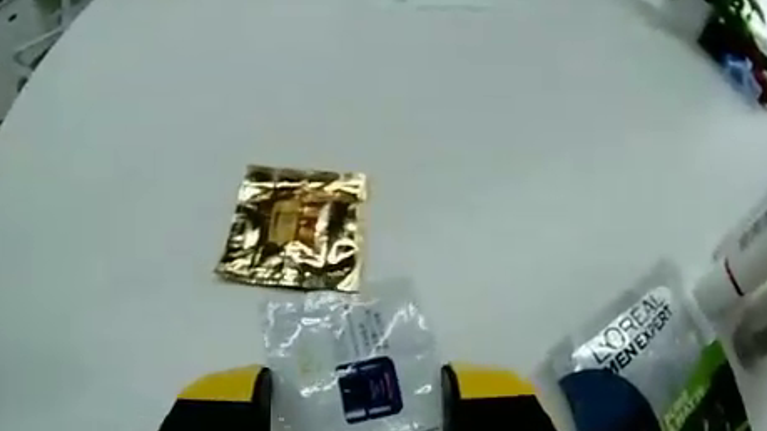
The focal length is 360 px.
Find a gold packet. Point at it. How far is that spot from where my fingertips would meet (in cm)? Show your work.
Where the fingertips would meet: at (338, 354), depth ≈ 12.4 cm
Gold packet: at (294, 233), depth ≈ 16.0 cm
Forward = object depth - fingertip depth = 16.0 - 12.4 = 3.6 cm
Right of the fingertips ≈ -2.1 cm
Down from the fingertips ≈ -4.4 cm
Straight-line distance = √(forward² + right² + down²) = √(3.6² + (-2.1)² + (-4.4)²) = 6.1 cm
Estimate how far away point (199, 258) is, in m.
0.153
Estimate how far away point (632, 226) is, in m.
0.159
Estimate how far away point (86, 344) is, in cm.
12.5
